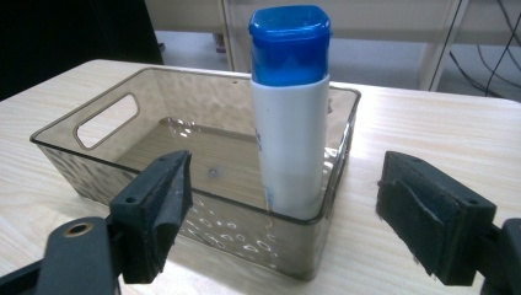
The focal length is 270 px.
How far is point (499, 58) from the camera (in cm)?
160.8
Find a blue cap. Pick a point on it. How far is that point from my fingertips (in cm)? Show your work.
Where the fingertips would meet: at (281, 163), depth ≈ 11.2 cm
Blue cap: at (290, 32), depth ≈ 9.6 cm
Forward = object depth − fingertip depth = 9.6 − 11.2 = -1.6 cm
Right of the fingertips ≈ 0.2 cm
Down from the fingertips ≈ -4.8 cm
Total distance = √(forward² + right² + down²) = √((-1.6)² + 0.2² + (-4.8)²) = 5.1 cm
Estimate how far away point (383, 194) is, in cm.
9.7
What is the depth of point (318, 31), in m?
0.10
